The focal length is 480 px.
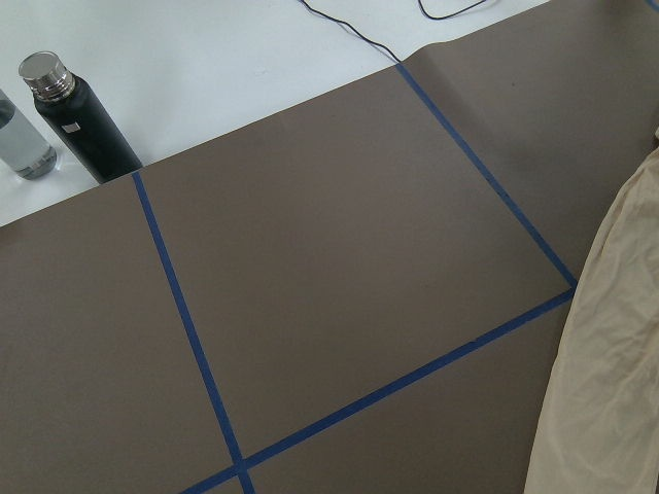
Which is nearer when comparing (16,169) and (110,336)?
(110,336)

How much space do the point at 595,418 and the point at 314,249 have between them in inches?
13.28

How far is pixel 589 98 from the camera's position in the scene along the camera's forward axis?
2.120 ft

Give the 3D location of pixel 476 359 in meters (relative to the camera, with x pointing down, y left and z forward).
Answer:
(0.114, -0.152, 0.497)

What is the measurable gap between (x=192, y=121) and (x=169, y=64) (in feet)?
0.511

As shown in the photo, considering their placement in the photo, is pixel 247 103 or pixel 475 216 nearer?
pixel 475 216

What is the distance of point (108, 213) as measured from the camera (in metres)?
0.610

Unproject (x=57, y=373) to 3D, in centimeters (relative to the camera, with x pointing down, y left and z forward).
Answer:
(13.4, 29.6, 51.8)

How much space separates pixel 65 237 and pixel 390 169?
0.418m

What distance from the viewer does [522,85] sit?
0.665 metres

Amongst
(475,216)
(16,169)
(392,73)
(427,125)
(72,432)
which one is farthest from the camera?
(16,169)

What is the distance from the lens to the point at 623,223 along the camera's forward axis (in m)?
0.550

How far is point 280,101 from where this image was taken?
0.819 m

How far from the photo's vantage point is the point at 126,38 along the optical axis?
3.019 ft

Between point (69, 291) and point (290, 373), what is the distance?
28.3 cm

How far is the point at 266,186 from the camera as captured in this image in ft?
2.014

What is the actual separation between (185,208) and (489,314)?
38.6 cm

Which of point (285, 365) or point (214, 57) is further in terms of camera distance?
point (214, 57)

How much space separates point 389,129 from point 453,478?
1.398ft

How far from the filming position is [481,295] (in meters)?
0.528

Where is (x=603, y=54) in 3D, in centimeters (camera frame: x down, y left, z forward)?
(-28.0, -39.2, 68.2)

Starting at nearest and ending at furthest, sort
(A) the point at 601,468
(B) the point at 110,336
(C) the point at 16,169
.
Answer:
(A) the point at 601,468 < (B) the point at 110,336 < (C) the point at 16,169

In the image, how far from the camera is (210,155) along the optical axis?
64.3 centimetres
